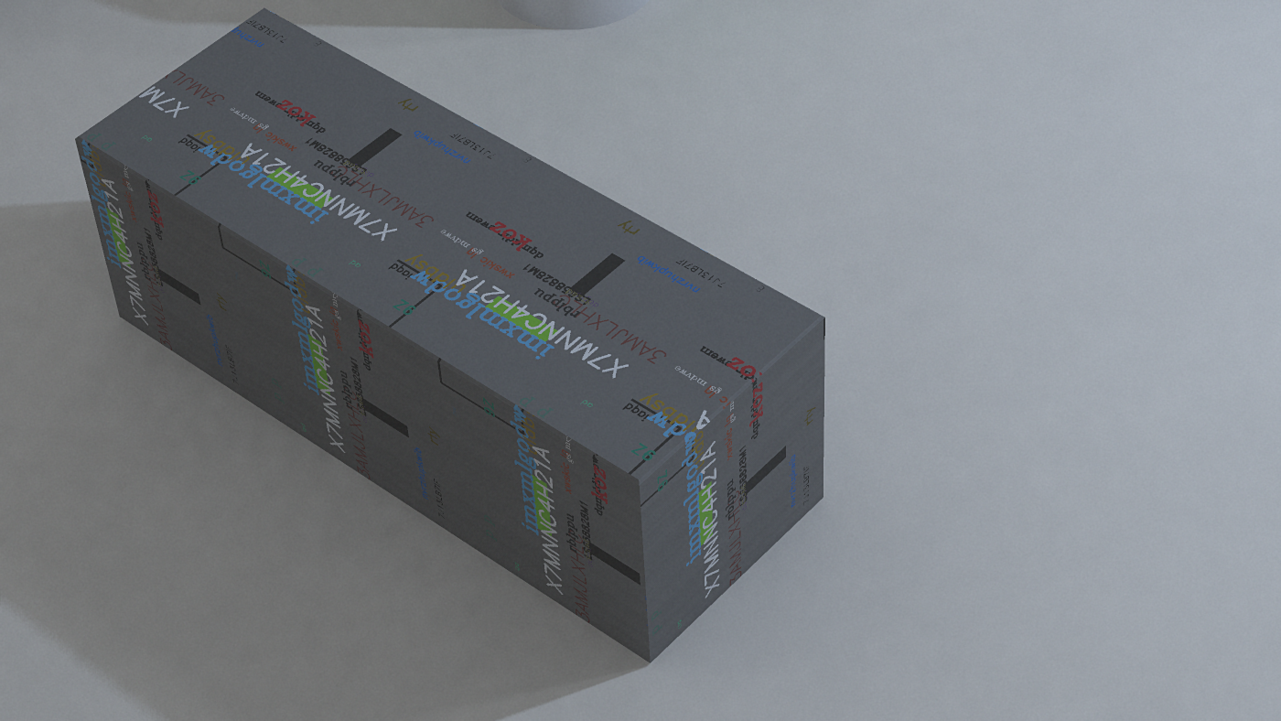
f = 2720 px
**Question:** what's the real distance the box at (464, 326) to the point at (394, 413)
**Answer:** 4.0 cm.

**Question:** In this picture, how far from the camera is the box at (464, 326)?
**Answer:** 70.3 cm.

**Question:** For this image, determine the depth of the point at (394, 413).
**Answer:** 72.9 cm.

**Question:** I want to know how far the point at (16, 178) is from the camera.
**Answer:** 86.0 cm.

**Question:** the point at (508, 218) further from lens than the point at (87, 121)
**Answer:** Nope.

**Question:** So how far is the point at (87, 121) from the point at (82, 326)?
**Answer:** 9.5 cm.

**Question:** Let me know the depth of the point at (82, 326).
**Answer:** 81.2 cm.

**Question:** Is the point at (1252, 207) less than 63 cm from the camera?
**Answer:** Nope.

